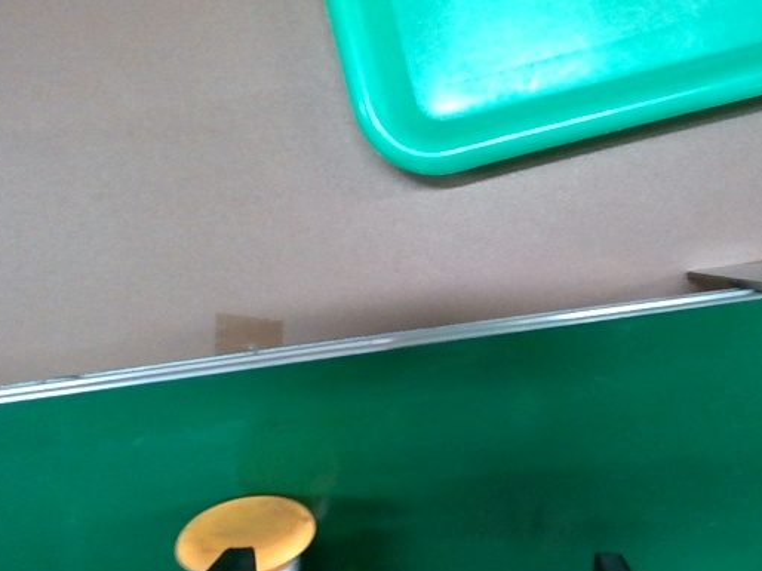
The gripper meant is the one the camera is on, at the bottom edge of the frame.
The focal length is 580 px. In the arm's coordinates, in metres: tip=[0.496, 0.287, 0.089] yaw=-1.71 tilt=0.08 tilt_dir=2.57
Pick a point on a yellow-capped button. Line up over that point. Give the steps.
Yellow-capped button: at (272, 525)
Spot straight below the gripper: (436, 526)
Offset right in the image ≈ -0.050 m
Offset up in the image ≈ 0.007 m
Image right, in the arm's axes = (cos(yaw), sin(yaw)) = (cos(-1.71), sin(-1.71)) = (-0.139, -0.990)
Image up, in the arm's axes = (-sin(yaw), cos(yaw)) = (0.990, -0.139)
Move = offset right × image right + offset up × image up = -0.050 × (-0.139, -0.990) + 0.007 × (0.990, -0.139) = (0.014, 0.049) m
Goal = tip + move = (0.496, 0.287) + (0.014, 0.049) = (0.510, 0.336) m
Length of the move = √(0.014² + 0.049²) = 0.051 m
Lined up already (within 0.02 m)? 0.051 ≥ 0.02, so no
